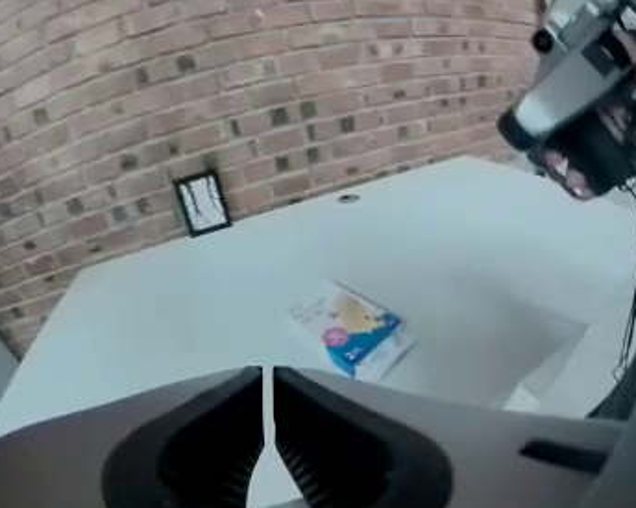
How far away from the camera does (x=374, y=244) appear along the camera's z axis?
1.704 ft

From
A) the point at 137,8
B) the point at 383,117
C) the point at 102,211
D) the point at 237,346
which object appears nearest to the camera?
the point at 237,346

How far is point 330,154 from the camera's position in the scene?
28.79 inches

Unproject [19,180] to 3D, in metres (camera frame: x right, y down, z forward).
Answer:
(-0.714, -0.173, 0.429)

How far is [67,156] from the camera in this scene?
1.529 feet

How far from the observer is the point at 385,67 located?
67.8 cm

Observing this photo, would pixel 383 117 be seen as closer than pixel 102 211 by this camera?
No

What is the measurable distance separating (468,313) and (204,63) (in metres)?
0.688

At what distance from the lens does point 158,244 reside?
0.653 meters

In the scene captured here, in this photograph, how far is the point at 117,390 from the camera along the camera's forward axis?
291 mm

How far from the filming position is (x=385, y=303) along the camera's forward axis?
15.25 inches

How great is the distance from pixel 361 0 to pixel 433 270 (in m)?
0.685

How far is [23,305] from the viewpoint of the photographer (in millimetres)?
550

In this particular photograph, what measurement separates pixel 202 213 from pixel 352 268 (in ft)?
1.313

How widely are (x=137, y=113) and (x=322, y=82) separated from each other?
0.456 meters

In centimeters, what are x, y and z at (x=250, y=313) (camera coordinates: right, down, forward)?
(-9.9, 9.0, 40.5)

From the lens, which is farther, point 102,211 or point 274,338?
point 102,211

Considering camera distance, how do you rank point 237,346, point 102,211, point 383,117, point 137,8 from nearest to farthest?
point 237,346 → point 137,8 → point 102,211 → point 383,117

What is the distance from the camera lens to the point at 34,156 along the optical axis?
1.399 ft

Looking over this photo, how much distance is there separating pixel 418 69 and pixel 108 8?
0.819m

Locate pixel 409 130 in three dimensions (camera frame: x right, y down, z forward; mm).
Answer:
(283, -364, 793)

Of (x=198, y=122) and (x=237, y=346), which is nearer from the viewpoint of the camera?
(x=237, y=346)

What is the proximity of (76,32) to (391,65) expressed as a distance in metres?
0.791
